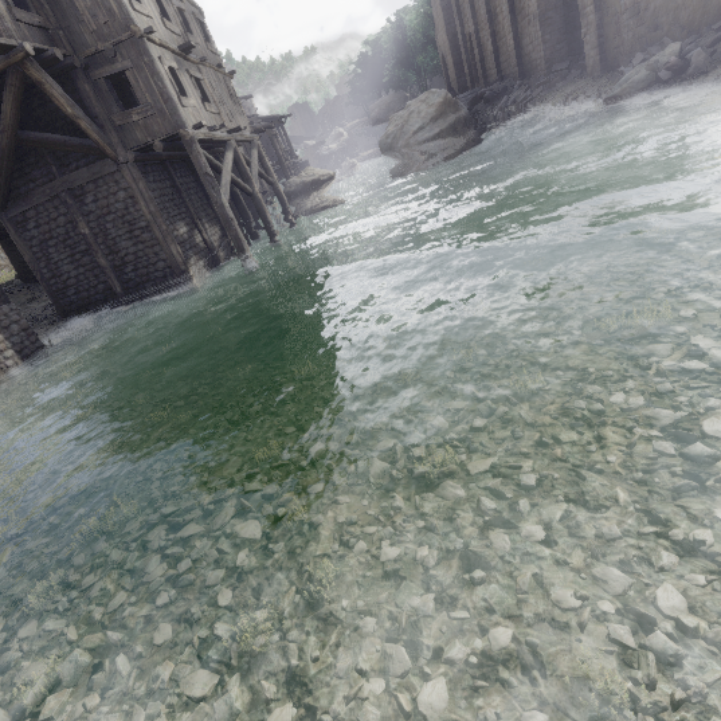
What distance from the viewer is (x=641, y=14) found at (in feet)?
57.8

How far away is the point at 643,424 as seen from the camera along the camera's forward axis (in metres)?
3.68

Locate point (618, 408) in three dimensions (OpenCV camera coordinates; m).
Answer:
(2.28, 0.43, 3.93)

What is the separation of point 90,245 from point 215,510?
45.9 ft

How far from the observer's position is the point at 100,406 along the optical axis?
7.77 m

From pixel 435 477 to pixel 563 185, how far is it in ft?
33.1

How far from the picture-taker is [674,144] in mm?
10203

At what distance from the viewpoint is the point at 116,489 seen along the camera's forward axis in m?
5.17

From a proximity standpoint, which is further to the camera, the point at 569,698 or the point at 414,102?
the point at 414,102

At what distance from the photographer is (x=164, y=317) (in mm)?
12279

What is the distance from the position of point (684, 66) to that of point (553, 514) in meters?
17.8

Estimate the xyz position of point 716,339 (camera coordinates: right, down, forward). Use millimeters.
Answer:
(3423, -211, 4313)

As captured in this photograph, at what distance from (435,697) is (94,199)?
1651 centimetres

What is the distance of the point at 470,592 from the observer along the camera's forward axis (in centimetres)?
289

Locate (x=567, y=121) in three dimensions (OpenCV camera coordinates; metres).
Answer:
(8.20, -9.54, 17.39)

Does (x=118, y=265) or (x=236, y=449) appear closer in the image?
(x=236, y=449)

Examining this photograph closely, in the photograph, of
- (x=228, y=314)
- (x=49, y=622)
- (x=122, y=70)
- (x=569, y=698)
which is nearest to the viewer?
(x=569, y=698)

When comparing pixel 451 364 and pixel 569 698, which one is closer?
pixel 569 698

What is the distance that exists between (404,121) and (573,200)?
24.3 meters

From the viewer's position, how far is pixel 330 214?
20851 millimetres

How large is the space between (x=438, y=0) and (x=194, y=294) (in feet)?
157

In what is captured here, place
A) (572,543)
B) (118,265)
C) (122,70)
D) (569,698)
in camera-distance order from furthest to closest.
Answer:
(118,265), (122,70), (572,543), (569,698)

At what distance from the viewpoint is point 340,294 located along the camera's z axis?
368 inches
